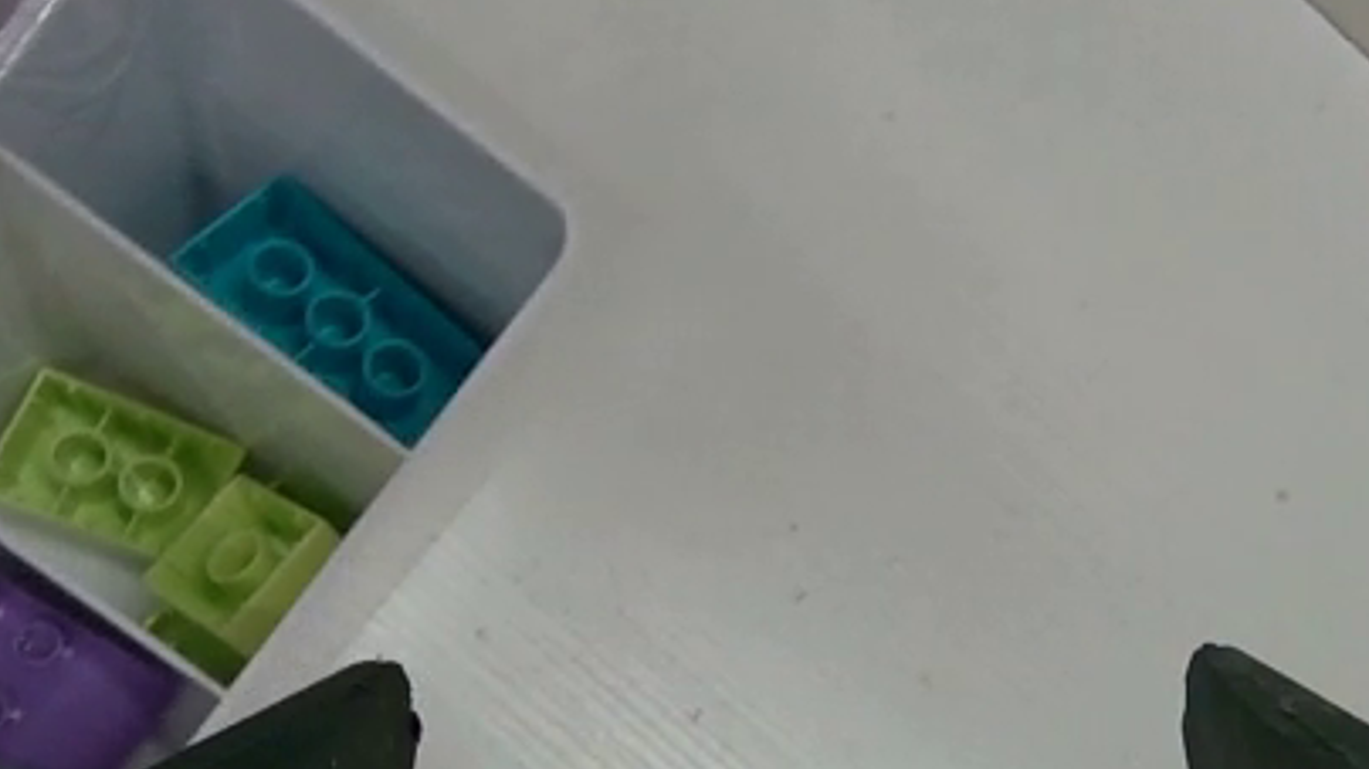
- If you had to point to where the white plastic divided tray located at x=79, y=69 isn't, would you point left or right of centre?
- Right
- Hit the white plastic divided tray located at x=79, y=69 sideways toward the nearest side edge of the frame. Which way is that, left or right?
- Left
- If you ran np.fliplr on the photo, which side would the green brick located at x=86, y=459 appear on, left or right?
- Right
